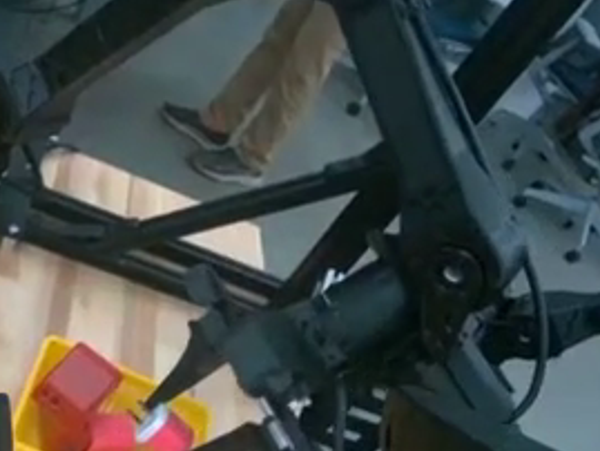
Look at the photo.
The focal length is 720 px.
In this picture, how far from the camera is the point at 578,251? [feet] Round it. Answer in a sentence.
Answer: The depth is 13 feet.
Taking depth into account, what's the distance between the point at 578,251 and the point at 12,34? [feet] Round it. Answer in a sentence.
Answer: That's roughly 9 feet.
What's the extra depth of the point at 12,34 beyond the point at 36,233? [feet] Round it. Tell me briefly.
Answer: Approximately 6 feet.
